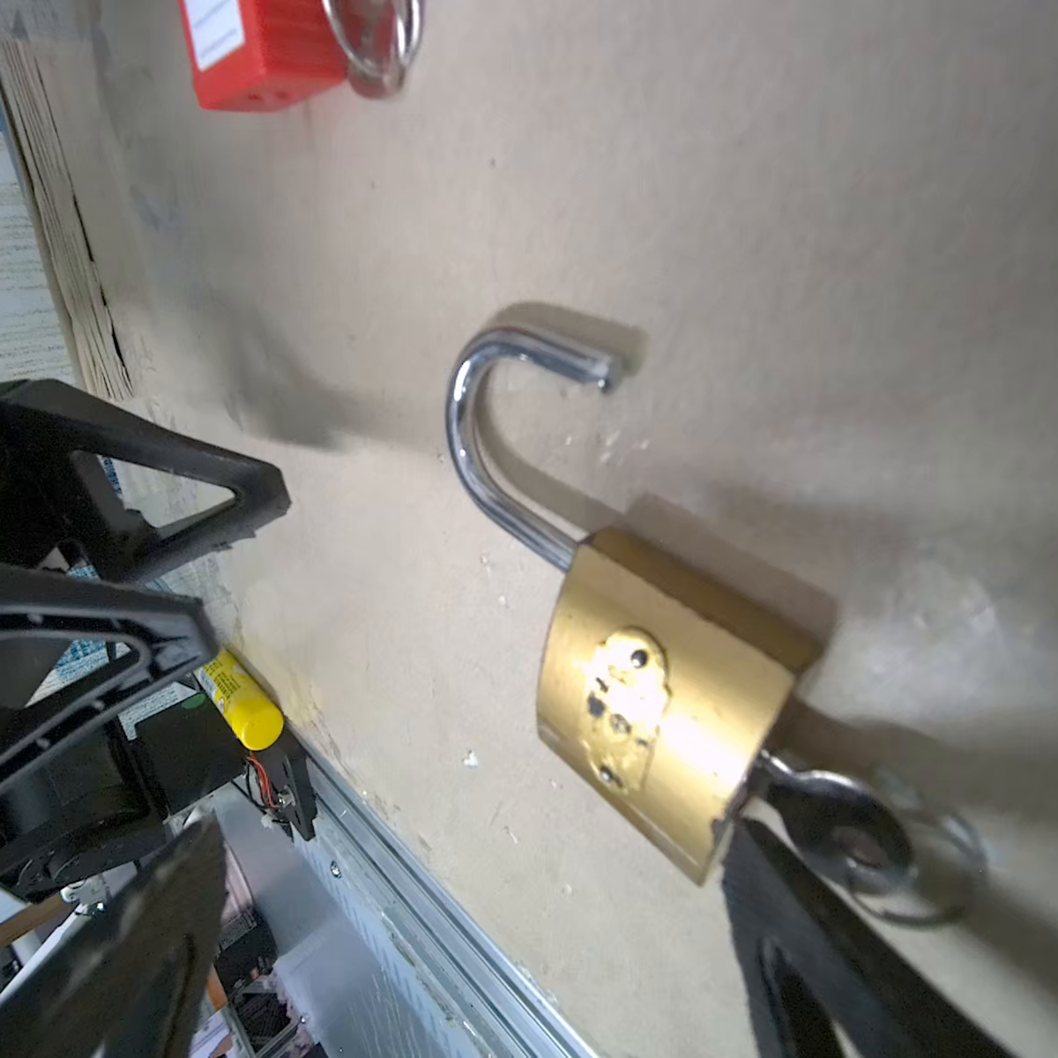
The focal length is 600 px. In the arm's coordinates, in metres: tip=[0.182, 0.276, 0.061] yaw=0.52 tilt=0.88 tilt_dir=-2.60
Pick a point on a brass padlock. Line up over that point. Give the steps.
Brass padlock: at (665, 695)
Going straight down, the gripper lands at: (577, 771)
Offset right in the image ≈ 0.013 m
Offset up in the image ≈ 0.025 m
Image right, in the arm's axes = (cos(yaw), sin(yaw)) = (cos(0.52), sin(0.52)) = (0.868, 0.497)
Image up, in the arm's axes = (-sin(yaw), cos(yaw)) = (-0.497, 0.868)
Move = offset right × image right + offset up × image up = 0.013 × (0.868, 0.497) + 0.025 × (-0.497, 0.868) = (-0.001, 0.028) m
Goal = tip + move = (0.182, 0.276) + (-0.001, 0.028) = (0.181, 0.304) m
Distance to move = √((-0.001)² + 0.028²) = 0.028 m
Lined up already (within 0.02 m)? 0.028 ≥ 0.02, so no
